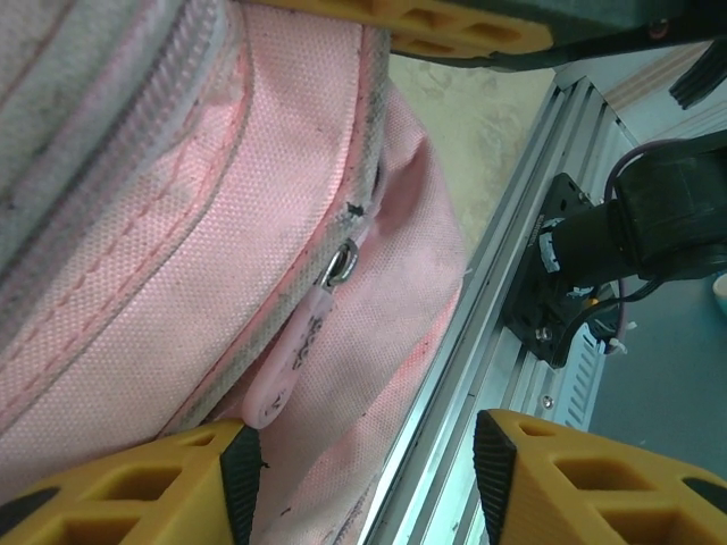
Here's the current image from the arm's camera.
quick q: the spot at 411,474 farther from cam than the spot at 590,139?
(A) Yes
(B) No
B
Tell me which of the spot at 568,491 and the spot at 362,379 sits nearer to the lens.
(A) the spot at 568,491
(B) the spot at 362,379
A
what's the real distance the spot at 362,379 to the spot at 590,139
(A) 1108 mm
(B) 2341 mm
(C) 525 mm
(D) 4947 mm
C
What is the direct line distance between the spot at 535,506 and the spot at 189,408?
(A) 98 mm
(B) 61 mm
B
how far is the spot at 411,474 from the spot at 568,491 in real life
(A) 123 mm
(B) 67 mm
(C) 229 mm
C
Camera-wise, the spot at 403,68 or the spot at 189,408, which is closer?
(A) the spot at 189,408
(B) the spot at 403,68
A
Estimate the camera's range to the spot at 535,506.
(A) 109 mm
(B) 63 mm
B
